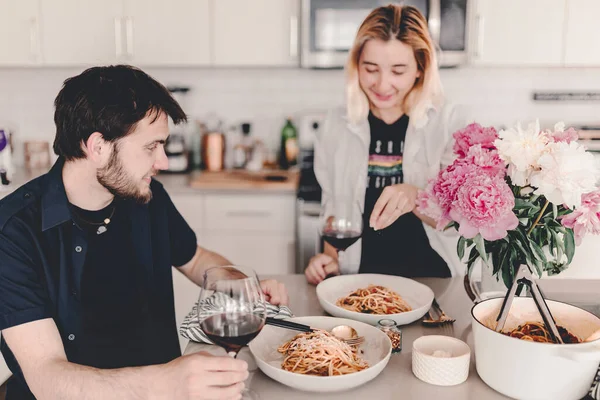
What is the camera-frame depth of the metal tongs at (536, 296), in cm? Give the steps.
Opposite edges: (521, 264), (563, 343)
True size parallel to the image plane ≈ 16.6 cm
Apparent size = √((563 − 521)² + (343 − 264)²) = 89 px
Focal length ≈ 630 px
Depth = focal length × true size ÷ apparent size = 630 × 16.6 ÷ 89 = 117.5 cm
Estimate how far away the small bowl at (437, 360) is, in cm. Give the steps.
Opposite edges: (411, 360), (470, 360)
True size parallel to the image plane ≈ 11.0 cm
Apparent size = 470 − 411 = 59 px
Depth = focal length × true size ÷ apparent size = 630 × 11.0 ÷ 59 = 117.5 cm
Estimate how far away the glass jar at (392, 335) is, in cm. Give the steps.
Opposite edges: (382, 319), (400, 351)
True size parallel to the image plane ≈ 7.7 cm
Apparent size = √((400 − 382)² + (351 − 319)²) = 37 px
Depth = focal length × true size ÷ apparent size = 630 × 7.7 ÷ 37 = 131.1 cm
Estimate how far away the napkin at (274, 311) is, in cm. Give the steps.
Opposite edges: (183, 318), (289, 318)
True size parallel to the image plane ≈ 22.8 cm
Apparent size = 289 − 183 = 106 px
Depth = focal length × true size ÷ apparent size = 630 × 22.8 ÷ 106 = 135.5 cm
